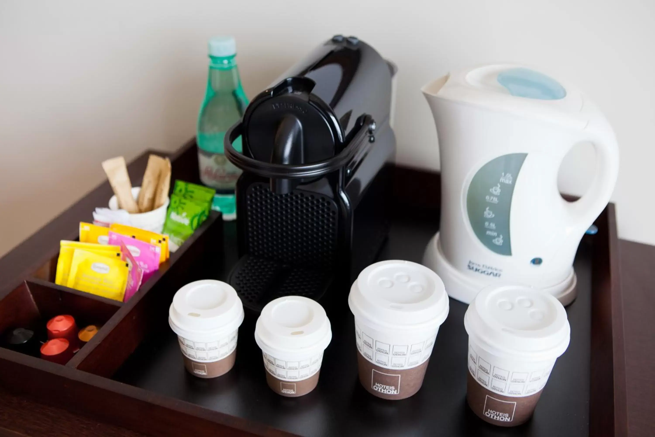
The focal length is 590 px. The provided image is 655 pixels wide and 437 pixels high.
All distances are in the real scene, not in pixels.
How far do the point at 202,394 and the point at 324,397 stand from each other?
0.13m

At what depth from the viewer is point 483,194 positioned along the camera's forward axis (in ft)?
2.29

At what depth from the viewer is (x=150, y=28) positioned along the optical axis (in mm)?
1016

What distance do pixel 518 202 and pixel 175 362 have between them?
43cm

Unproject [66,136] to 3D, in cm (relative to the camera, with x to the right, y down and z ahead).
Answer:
(-52, -16, 117)

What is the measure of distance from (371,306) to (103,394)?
0.27 meters

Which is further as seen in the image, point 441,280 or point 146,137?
point 146,137

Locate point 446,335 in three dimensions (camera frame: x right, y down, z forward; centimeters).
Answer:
(14, 14, 71)

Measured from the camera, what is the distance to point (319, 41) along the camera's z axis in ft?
3.09

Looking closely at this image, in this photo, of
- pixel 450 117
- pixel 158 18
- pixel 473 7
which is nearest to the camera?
pixel 450 117

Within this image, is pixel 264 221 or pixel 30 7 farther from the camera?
pixel 30 7

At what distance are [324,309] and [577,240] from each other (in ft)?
1.05

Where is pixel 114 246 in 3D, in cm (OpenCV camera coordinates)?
(-26, 3, 71)

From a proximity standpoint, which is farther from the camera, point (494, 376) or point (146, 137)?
point (146, 137)

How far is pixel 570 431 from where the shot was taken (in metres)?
0.59

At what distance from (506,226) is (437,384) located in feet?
0.67

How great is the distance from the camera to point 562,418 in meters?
0.60

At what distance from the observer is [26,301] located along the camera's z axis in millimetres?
675

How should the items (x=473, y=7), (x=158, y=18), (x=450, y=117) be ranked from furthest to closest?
1. (x=158, y=18)
2. (x=473, y=7)
3. (x=450, y=117)

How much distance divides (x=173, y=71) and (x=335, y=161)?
1.82 feet

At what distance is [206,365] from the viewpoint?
24.6 inches

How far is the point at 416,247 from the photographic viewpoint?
88 centimetres

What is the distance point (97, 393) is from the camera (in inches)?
21.8
